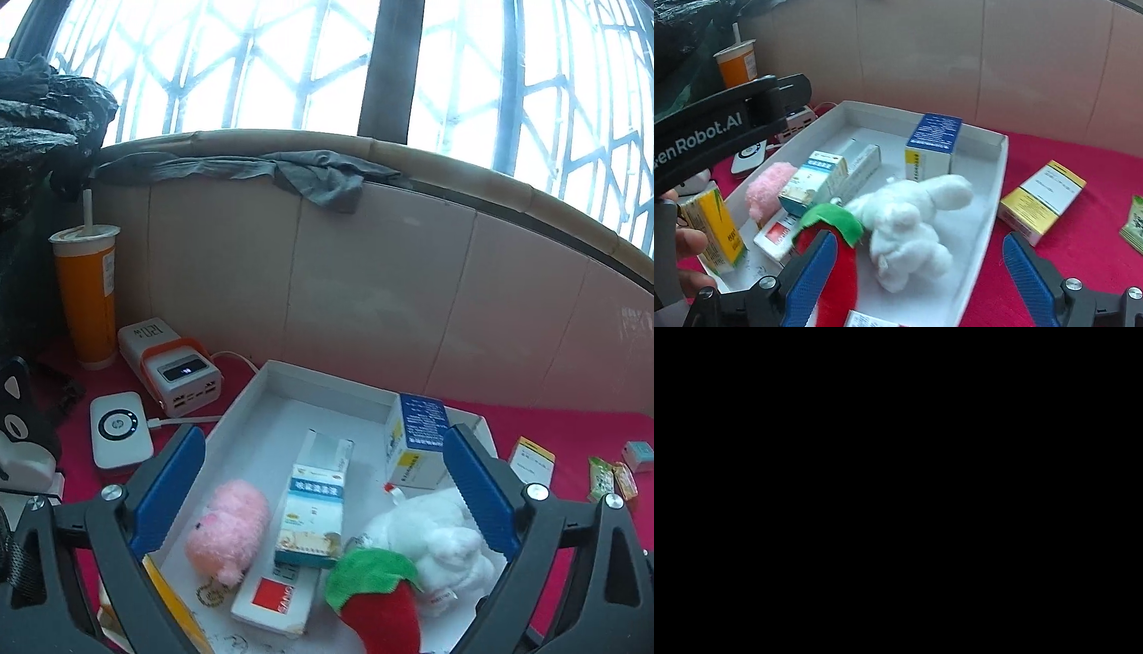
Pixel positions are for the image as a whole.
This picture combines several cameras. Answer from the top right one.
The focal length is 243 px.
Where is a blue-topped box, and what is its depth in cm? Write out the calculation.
Pixel: (932, 146)
Edge pixels: (907, 141), (952, 153)
Size in the image = √((952 − 907)² + (153 − 141)²) = 47 px
Real size ≈ 4.9 cm
Distance from the camera = focal length × real size / size in the image = 243 × 4.9 / 47 = 25.3 cm
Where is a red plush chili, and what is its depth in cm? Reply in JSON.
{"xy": [839, 273], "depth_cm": 15.6}
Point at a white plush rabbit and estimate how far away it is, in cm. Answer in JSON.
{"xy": [911, 221], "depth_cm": 16.7}
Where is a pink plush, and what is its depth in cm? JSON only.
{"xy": [767, 184], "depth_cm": 19.9}
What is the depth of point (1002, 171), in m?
0.24
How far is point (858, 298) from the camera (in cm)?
17.6
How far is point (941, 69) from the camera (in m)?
0.35
